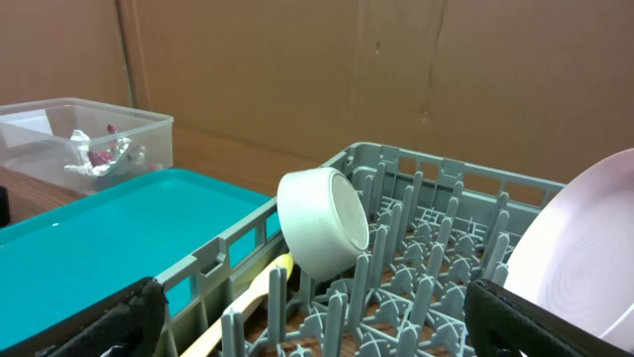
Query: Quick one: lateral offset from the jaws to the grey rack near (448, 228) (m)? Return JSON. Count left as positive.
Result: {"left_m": -0.160}
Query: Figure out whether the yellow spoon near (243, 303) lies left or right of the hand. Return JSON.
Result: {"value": "left"}
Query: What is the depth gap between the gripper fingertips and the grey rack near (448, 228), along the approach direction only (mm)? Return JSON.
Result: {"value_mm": 255}
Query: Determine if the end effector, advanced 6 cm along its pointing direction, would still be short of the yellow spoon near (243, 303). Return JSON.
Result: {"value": true}
